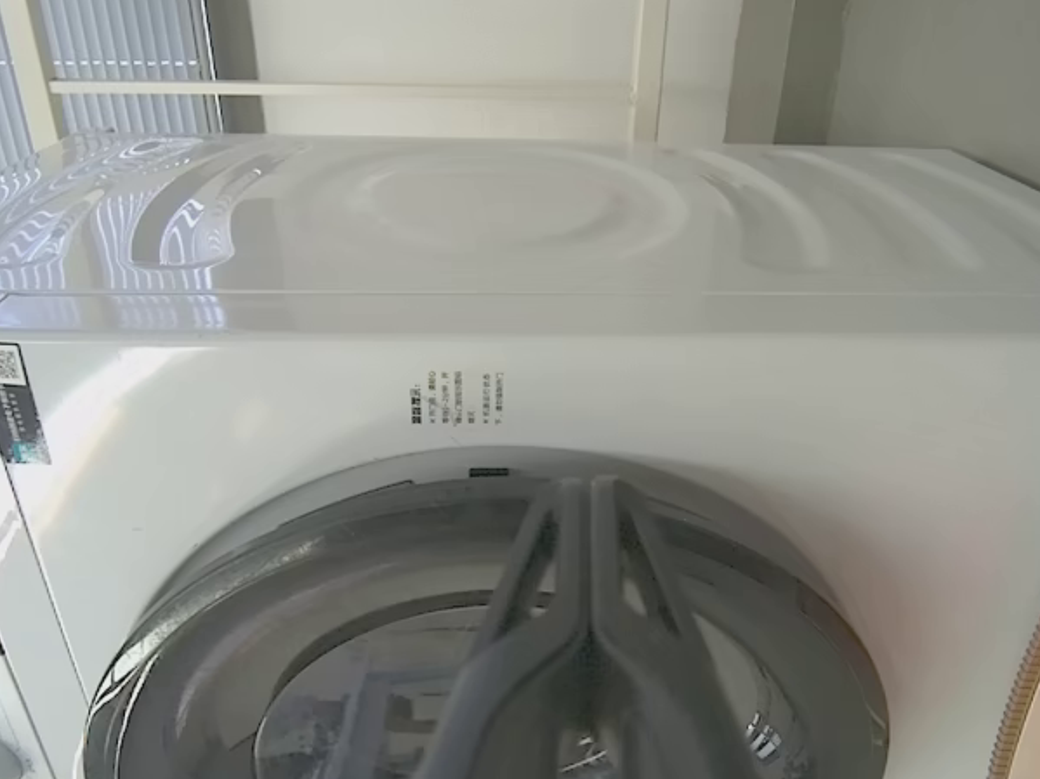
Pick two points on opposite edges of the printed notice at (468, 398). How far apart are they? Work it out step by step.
Real size ≈ 4.8 cm
Opposite edges: (408, 398), (506, 398)
Size in the image = 506 - 408 = 98 px
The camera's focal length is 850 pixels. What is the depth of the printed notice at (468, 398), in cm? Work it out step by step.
Depth = focal length × real size / size in the image = 850 × 4.8 / 98 = 41.6 cm
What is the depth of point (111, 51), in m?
1.087
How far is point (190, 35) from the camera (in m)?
1.092
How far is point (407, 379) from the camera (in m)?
0.409
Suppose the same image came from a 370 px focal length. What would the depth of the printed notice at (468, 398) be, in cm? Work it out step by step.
Depth = focal length × real size / size in the image = 370 × 4.8 / 98 = 18.1 cm
